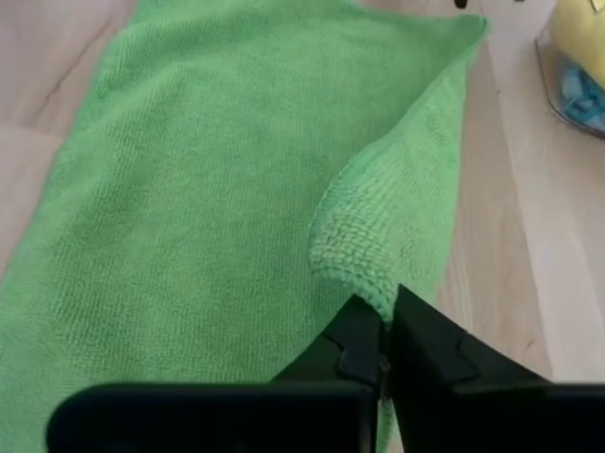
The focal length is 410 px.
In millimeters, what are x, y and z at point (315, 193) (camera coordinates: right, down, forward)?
(9, -20, 246)

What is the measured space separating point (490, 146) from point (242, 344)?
0.236 metres

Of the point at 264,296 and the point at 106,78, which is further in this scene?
the point at 106,78

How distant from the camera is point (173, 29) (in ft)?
0.952

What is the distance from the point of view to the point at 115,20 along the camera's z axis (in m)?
0.290

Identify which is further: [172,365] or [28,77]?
[28,77]

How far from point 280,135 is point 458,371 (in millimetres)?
224

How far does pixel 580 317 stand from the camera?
0.777 feet

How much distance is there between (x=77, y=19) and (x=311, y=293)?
24.1 cm

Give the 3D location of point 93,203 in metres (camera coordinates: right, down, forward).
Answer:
(-0.105, -0.012, 0.217)

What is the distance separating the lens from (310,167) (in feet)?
0.840

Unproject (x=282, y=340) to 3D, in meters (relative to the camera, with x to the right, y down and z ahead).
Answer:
(-0.009, 0.055, 0.197)

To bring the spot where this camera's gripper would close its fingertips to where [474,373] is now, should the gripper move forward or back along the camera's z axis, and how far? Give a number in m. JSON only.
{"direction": "back", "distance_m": 0.050}

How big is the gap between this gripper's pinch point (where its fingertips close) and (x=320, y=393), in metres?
0.076

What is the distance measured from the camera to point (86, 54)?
0.268 meters

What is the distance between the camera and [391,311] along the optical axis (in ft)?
0.283

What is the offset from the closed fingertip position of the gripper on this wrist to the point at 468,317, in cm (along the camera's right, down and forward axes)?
(7.3, 3.2, 11.5)

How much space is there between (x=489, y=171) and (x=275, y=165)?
0.517 feet

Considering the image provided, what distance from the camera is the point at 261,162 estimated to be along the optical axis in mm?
250

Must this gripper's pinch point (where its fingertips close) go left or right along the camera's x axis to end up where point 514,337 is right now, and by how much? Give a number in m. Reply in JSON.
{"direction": "right", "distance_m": 0.101}

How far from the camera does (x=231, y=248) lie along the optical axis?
21.7 cm

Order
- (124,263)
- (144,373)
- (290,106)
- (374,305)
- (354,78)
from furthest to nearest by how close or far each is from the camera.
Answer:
(354,78), (290,106), (124,263), (144,373), (374,305)

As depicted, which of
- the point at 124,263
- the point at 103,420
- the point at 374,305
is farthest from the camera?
the point at 124,263

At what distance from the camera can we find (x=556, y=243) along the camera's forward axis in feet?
0.869

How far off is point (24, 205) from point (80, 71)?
0.099 metres

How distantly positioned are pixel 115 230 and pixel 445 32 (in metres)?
0.320
